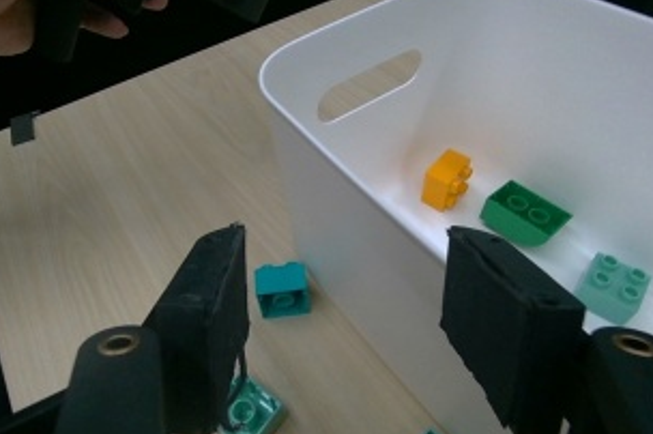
**i need the depth for the dark green brick at (525, 211)
Give it in centimeters. Round it. Leave out the unit.**
32

**What width must the gripper clear to close on the orange brick at (445, 177), in centimeters? Round it. Leave out the unit.**
3

**Now find how far the orange brick at (445, 177) is from the pale teal brick at (613, 286). Give it in centimeters. Round it. Leave out the unit.**
12

